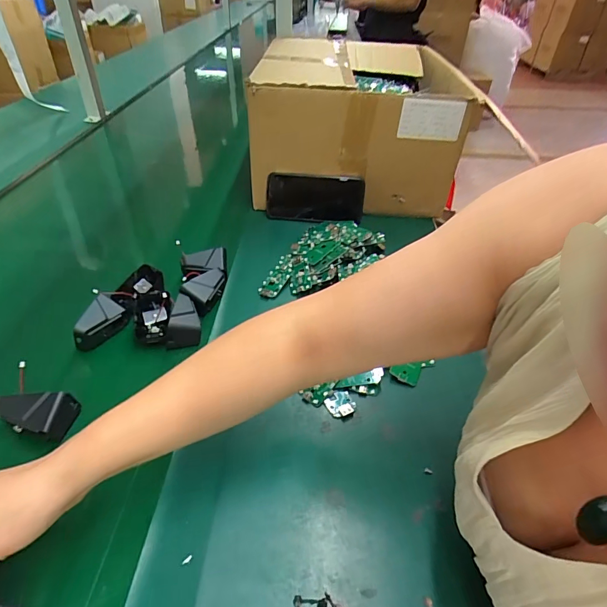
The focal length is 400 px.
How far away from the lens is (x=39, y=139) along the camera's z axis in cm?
119.2

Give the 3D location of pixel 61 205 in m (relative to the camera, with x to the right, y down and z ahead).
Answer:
(-0.807, -0.328, 1.350)

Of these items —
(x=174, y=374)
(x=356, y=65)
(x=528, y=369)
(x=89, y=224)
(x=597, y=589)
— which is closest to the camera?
(x=597, y=589)

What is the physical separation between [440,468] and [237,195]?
90.0cm

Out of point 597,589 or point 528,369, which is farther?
point 528,369

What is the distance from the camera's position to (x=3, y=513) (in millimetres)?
264

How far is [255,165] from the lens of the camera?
0.788 meters

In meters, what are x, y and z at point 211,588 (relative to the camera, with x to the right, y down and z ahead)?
(-0.070, 0.217, 0.307)

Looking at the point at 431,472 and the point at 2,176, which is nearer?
the point at 431,472

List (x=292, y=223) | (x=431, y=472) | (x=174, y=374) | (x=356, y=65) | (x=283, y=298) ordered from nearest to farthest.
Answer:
(x=174, y=374)
(x=431, y=472)
(x=283, y=298)
(x=292, y=223)
(x=356, y=65)

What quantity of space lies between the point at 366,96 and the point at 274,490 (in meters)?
0.578

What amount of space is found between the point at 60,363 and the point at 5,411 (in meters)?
0.108

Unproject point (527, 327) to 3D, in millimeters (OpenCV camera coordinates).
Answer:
(131, 14, 236)

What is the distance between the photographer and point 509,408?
247 mm

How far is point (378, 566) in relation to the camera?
12.81 inches

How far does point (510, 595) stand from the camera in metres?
0.230

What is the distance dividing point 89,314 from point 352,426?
339 millimetres

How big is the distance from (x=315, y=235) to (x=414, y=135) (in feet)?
0.785

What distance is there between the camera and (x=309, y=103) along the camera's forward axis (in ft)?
2.217

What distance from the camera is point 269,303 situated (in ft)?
1.855

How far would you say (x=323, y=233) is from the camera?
638mm

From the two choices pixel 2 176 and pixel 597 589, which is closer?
pixel 597 589

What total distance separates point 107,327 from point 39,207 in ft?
3.377
